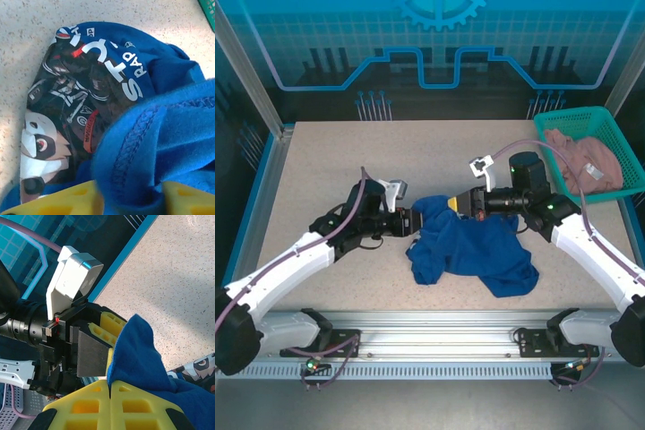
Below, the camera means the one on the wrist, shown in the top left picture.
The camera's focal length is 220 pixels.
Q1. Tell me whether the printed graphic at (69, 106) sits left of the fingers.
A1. Yes

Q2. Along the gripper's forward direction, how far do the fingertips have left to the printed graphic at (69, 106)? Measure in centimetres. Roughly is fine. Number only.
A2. 14

